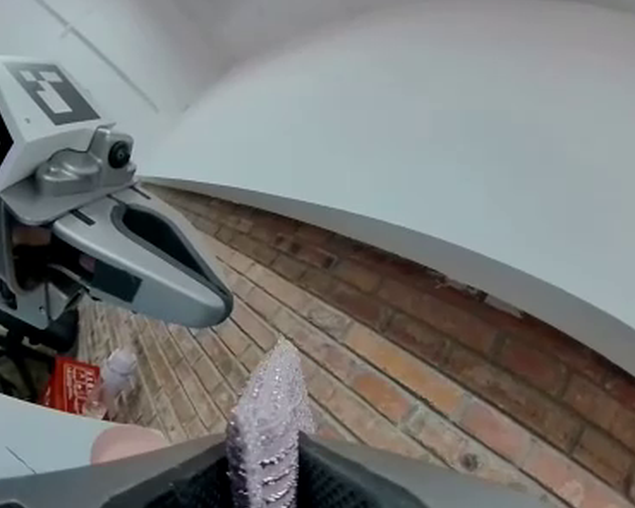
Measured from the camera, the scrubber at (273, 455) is 6.8 centimetres away.
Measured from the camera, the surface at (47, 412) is 28.8 centimetres away.
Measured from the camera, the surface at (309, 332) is 53.4 centimetres away.
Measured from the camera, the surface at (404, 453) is 33.3 centimetres away.
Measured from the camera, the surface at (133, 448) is 37.5 centimetres away.
